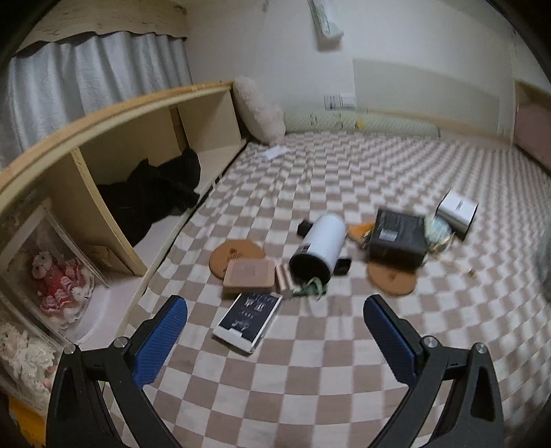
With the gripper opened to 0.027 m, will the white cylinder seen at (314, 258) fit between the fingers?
no
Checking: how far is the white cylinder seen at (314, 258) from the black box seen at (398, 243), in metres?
Close to 0.147 m.
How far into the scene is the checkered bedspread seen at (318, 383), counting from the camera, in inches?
The checkered bedspread seen at (318, 383) sits about 7.9 in away.
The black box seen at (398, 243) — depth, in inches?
Maybe 11.9 in.
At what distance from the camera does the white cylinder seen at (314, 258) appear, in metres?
0.300 m or so.
